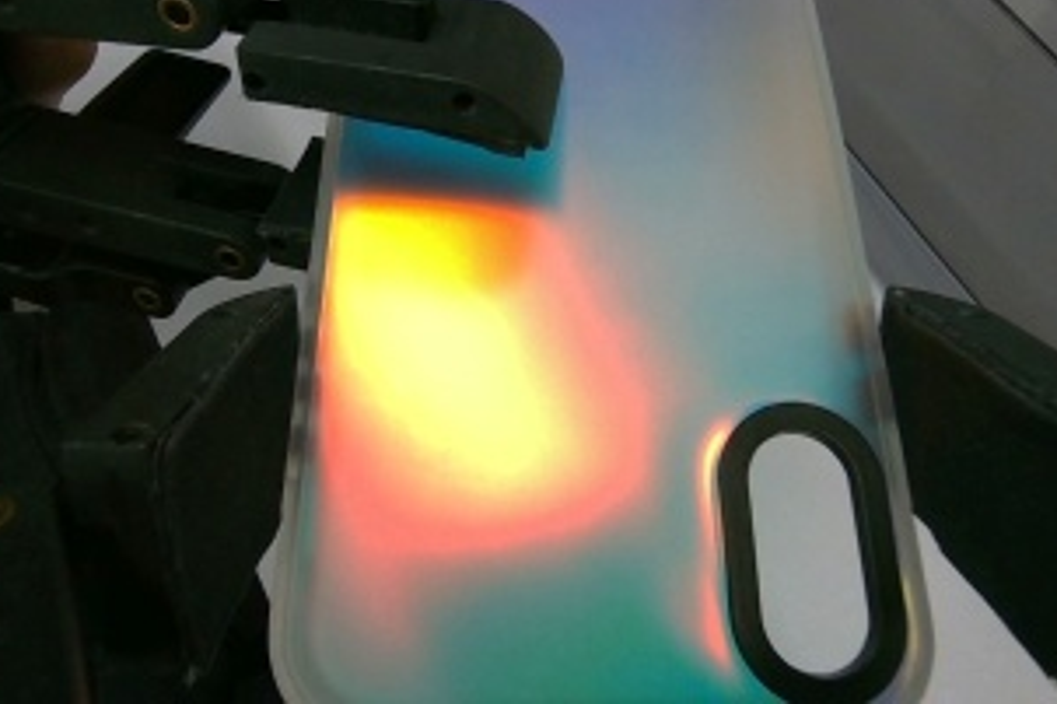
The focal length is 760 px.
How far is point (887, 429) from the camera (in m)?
0.086
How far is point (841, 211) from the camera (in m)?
0.094
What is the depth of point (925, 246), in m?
0.242
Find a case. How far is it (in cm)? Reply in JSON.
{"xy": [568, 215], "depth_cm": 9.5}
